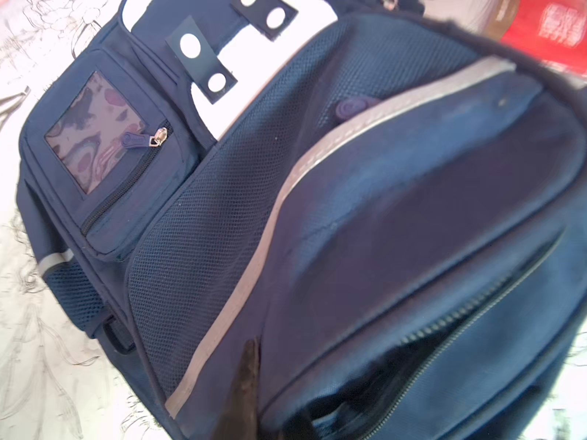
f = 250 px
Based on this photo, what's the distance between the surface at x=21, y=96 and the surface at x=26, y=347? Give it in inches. 10.9 in
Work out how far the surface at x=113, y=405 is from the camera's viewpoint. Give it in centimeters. 22.5 cm
